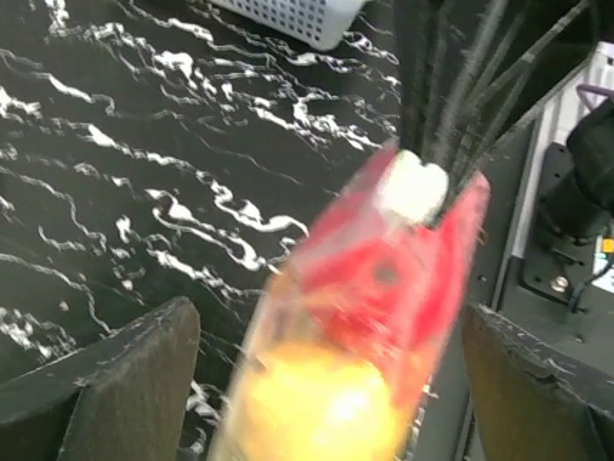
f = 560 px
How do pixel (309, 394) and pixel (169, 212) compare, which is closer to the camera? pixel (309, 394)
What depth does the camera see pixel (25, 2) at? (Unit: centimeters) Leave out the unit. 60.0
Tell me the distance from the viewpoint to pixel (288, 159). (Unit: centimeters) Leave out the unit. 54.7
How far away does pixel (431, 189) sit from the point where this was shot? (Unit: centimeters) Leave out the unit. 16.7
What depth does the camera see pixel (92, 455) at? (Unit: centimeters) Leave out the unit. 8.3
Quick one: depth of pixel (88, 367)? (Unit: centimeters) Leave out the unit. 10.0
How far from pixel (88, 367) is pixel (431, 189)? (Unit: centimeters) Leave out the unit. 10.8
